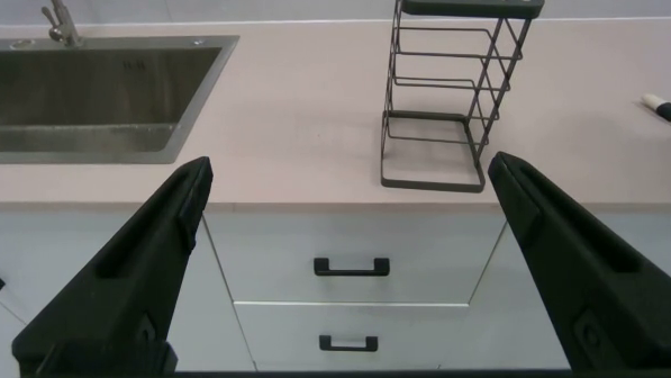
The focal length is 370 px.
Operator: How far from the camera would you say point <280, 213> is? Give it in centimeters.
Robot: 42.0 centimeters
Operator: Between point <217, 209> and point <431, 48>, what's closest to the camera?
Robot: point <217, 209>
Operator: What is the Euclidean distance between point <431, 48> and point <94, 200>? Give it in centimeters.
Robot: 63.6 centimeters
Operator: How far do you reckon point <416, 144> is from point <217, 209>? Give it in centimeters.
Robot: 26.4 centimeters
